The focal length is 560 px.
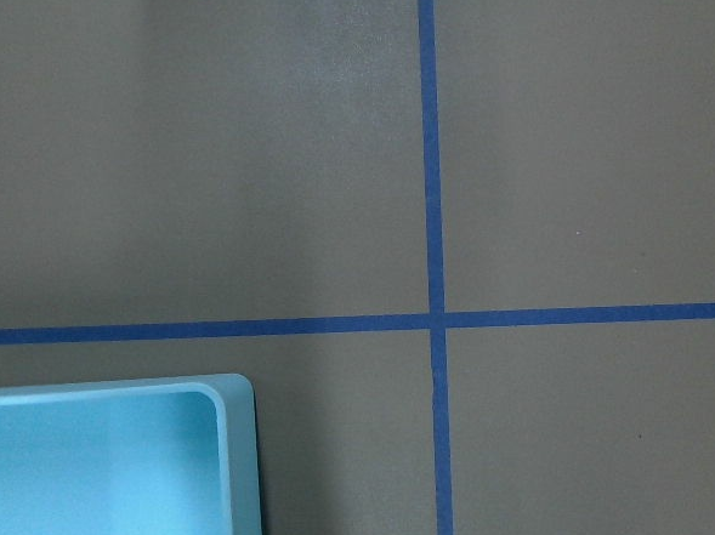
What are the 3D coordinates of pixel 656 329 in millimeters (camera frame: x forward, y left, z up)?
(365, -196, -41)

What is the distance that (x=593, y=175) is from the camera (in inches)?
14.56

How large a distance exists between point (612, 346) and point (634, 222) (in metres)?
0.083

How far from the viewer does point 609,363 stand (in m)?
0.364

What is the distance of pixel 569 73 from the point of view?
37.3 centimetres

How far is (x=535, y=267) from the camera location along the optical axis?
0.368 meters

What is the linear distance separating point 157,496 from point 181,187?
203mm

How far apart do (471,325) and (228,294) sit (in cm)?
16.1

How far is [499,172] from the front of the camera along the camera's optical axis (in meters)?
0.371

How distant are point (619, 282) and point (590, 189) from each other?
0.209 feet

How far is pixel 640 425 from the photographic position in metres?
0.362

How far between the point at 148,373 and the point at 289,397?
9.4 centimetres

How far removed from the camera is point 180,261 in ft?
1.222

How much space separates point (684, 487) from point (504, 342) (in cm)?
15.0

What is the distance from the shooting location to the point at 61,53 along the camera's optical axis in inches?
14.98

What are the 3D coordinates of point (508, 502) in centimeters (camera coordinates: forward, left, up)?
(36.1, -9.8, -15.3)

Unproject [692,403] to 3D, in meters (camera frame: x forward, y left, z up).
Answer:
(0.362, -0.219, -0.089)

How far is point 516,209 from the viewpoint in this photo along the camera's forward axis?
370 mm
